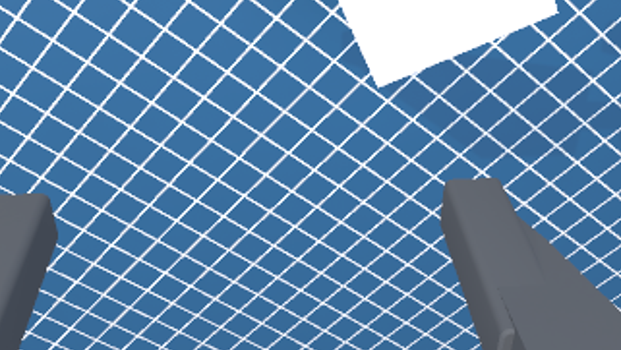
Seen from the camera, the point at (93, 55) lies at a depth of 261 mm.
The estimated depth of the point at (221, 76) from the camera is 272 mm.
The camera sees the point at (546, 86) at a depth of 289 mm.
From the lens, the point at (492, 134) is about 301 mm away.
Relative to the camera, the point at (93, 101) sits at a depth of 273 mm.
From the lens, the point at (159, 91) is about 273 mm away.
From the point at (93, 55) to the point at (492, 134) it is 161 mm.
